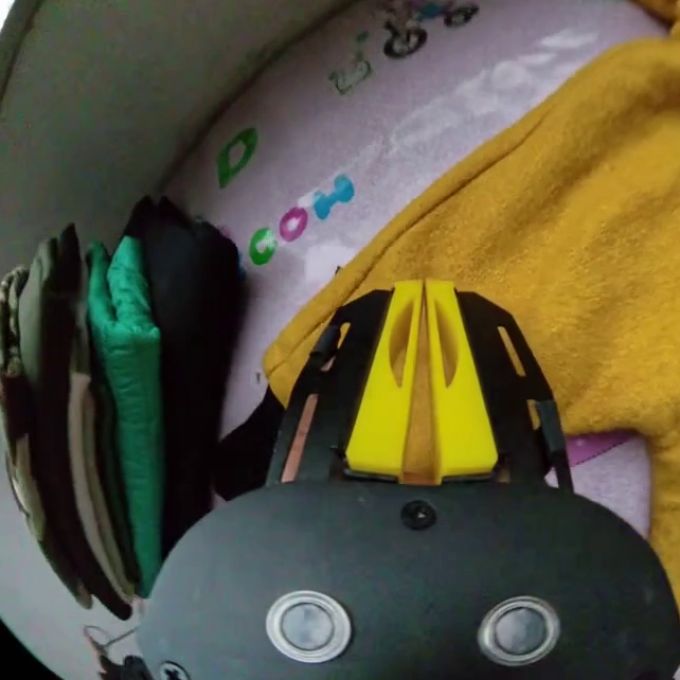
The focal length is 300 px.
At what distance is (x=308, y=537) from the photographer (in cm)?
5.1

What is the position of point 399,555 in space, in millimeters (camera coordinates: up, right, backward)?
(-39, 8, -46)

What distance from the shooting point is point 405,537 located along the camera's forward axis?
0.158 ft

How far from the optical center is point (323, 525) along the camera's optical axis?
52 millimetres

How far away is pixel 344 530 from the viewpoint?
0.051 meters

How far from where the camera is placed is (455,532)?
0.153 feet

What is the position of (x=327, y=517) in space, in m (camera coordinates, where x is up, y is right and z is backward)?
(-0.034, -0.004, -0.053)

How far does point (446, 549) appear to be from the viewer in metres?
0.045

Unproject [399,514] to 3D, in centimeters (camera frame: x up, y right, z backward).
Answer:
(-3.4, 1.0, -5.2)

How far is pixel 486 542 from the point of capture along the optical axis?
44 millimetres

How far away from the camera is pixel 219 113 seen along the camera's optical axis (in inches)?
17.47

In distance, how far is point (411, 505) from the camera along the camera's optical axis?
0.053 metres
